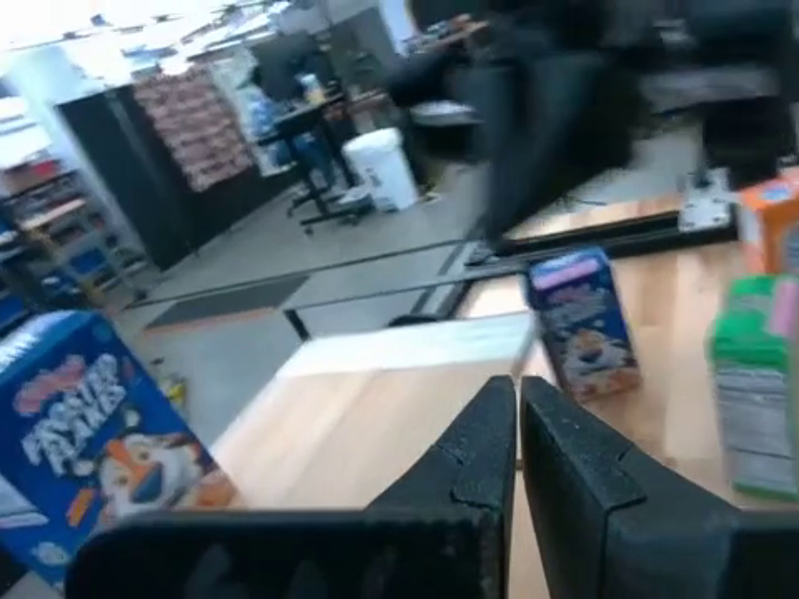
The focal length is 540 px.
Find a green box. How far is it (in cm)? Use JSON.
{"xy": [756, 356], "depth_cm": 28.7}
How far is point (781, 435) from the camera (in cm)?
30.7
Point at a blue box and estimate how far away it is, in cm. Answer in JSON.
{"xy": [69, 451], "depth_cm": 22.1}
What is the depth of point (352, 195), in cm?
443.7
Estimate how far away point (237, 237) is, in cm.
527.5
